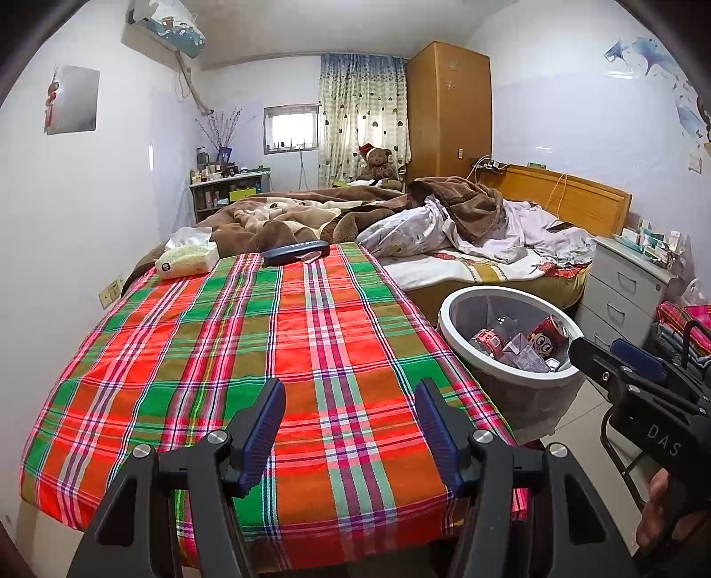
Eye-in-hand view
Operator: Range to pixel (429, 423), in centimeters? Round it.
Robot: 9 cm
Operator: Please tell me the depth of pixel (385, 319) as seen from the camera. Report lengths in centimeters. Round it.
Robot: 37 cm
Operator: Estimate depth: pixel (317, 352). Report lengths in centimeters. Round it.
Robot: 31 cm
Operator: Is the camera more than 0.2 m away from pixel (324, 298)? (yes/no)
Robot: Yes
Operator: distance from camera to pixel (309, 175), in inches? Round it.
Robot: 100 in
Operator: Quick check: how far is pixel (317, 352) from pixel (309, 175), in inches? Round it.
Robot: 105 in
